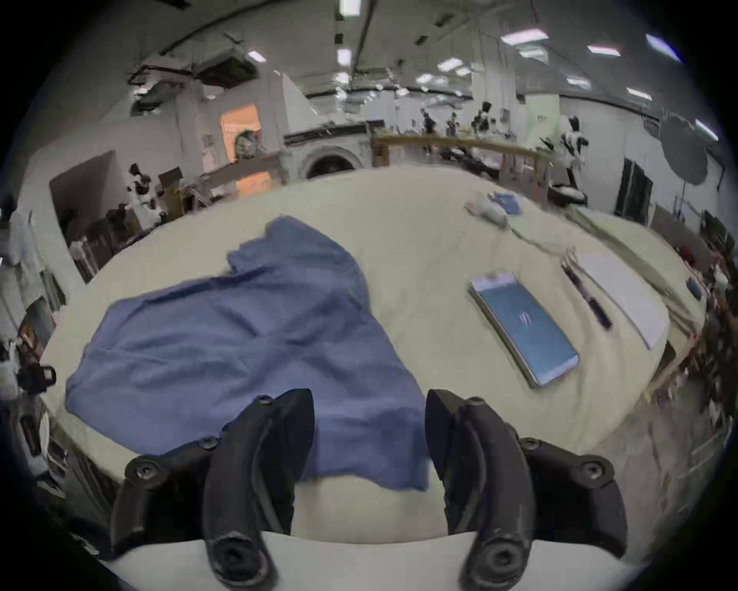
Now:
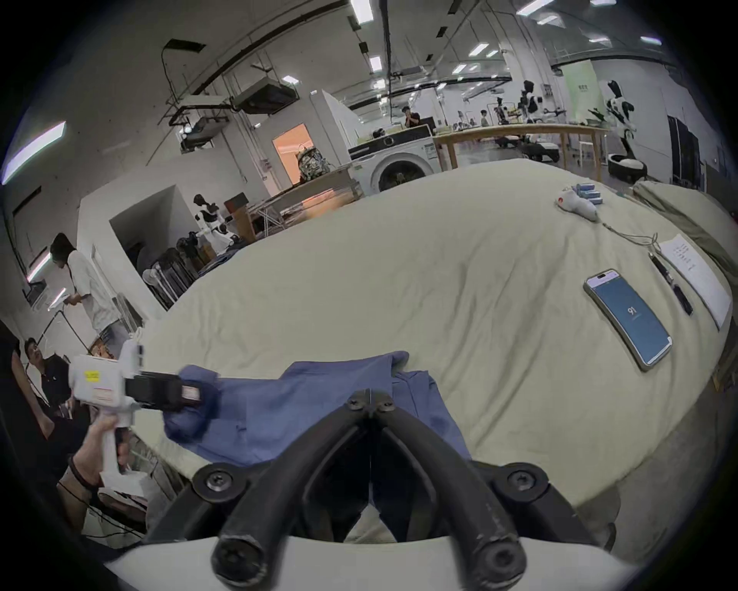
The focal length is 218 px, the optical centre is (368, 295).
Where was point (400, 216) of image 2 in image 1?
[308, 206]
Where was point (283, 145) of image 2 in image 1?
[229, 123]
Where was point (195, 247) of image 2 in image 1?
[123, 220]
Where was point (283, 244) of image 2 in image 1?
[196, 225]
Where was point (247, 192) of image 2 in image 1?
[183, 167]
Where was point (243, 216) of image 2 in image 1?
[175, 192]
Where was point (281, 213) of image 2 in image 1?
[212, 193]
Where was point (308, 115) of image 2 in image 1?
[261, 95]
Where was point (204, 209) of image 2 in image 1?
[137, 180]
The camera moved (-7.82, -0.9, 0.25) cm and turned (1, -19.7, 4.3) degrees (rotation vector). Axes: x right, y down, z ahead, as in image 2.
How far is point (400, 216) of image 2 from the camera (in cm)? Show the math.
Same point in image 1: (308, 206)
Lens distortion: too large to triangulate
Estimated depth ≈ 60.9 cm
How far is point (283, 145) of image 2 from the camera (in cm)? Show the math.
Same point in image 1: (229, 123)
Lens distortion: too large to triangulate
Estimated depth ≈ 518.5 cm
